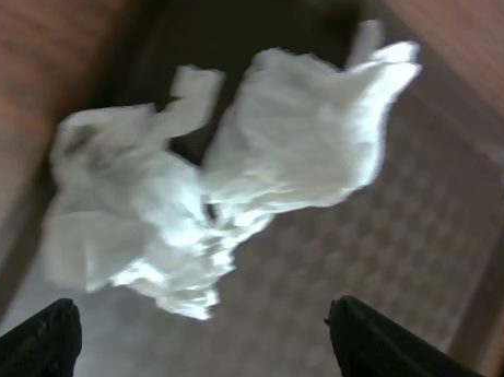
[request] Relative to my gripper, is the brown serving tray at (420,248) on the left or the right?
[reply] right
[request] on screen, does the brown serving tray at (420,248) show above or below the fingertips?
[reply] above
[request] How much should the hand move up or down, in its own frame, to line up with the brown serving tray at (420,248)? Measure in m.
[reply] 0.063 down
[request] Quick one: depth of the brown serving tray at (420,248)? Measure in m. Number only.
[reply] 0.230
